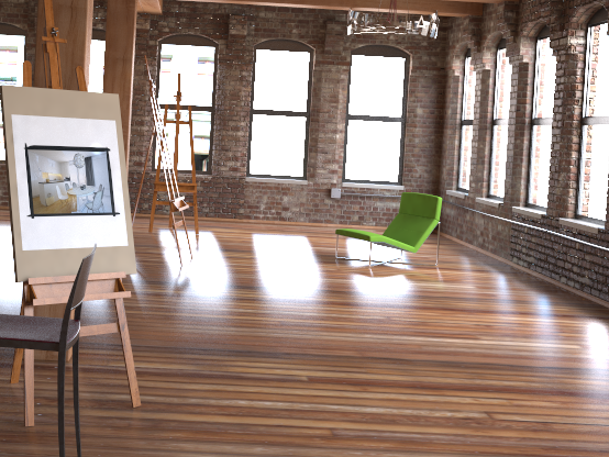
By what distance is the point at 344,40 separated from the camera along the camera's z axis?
1484cm

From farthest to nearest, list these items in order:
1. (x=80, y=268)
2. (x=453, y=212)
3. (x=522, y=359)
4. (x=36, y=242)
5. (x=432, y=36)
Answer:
(x=453, y=212), (x=432, y=36), (x=522, y=359), (x=36, y=242), (x=80, y=268)

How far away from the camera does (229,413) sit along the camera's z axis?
16.1ft

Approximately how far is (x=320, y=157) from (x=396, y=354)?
28.5ft

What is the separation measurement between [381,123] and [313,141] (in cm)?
112

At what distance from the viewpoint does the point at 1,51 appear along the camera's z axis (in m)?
14.4

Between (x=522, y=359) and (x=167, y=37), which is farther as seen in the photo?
(x=167, y=37)

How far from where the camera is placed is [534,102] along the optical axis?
1169 cm

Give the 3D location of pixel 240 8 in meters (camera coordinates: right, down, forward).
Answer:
(-0.97, -3.35, 14.59)

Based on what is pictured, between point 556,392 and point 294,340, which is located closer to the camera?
point 556,392

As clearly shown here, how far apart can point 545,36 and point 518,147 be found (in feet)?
4.40

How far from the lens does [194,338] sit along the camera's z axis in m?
6.54

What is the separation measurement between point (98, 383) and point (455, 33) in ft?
34.3

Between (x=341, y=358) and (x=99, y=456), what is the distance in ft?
7.97

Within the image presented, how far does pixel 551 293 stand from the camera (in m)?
9.75

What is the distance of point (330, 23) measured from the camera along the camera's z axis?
47.9 ft

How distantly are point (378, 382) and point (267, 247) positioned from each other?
6207 mm

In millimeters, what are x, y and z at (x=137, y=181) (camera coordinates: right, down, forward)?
(-2540, -707, 14719)

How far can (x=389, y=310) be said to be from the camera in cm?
819

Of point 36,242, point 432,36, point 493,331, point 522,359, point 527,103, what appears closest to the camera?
point 36,242

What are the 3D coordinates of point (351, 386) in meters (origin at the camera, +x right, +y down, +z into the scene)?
(0.26, 0.89, 5.65)

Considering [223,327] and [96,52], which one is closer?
[223,327]

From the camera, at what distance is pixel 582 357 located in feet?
22.7
